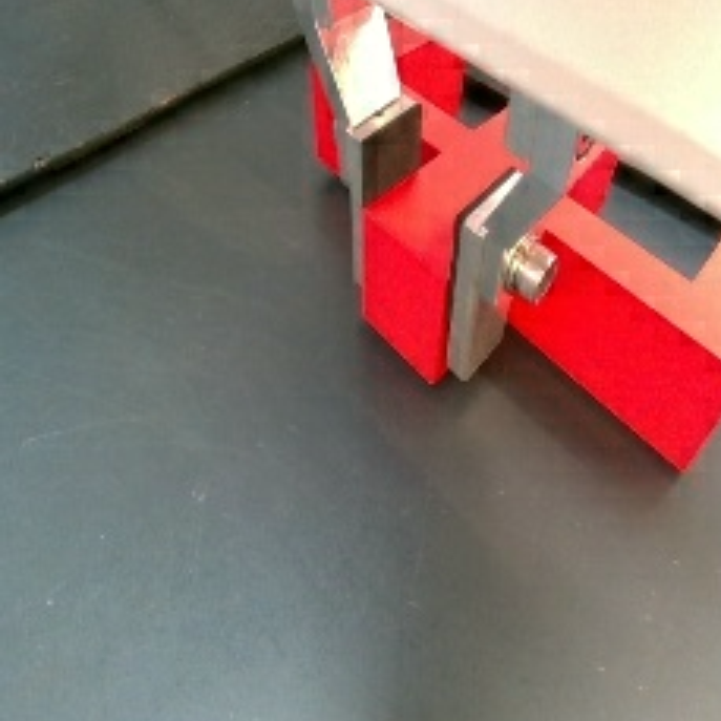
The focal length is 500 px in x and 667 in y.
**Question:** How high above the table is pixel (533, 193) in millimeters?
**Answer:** 49 millimetres

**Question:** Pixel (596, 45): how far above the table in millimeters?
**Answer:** 86 millimetres

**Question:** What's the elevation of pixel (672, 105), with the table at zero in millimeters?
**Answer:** 84 millimetres

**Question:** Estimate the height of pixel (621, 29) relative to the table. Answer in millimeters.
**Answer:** 88 millimetres

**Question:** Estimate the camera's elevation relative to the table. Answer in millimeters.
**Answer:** 112 millimetres

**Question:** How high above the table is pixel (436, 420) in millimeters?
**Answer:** 0 millimetres

